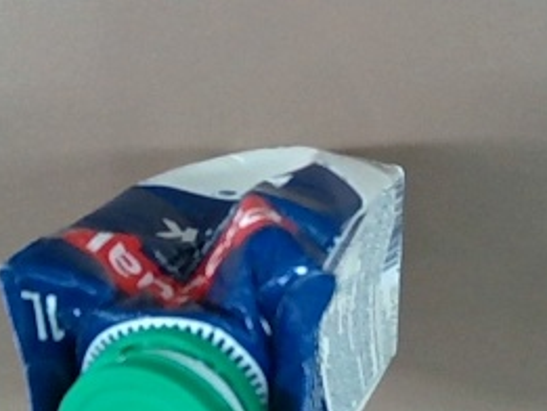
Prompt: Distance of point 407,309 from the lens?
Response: roughly 32.1 centimeters

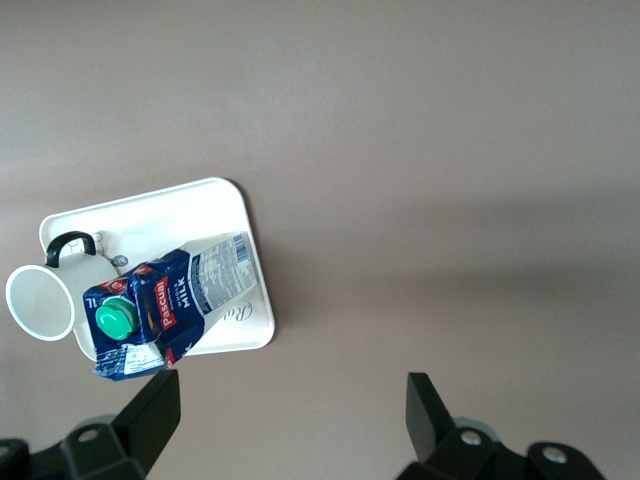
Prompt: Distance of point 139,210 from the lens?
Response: roughly 49.2 centimeters

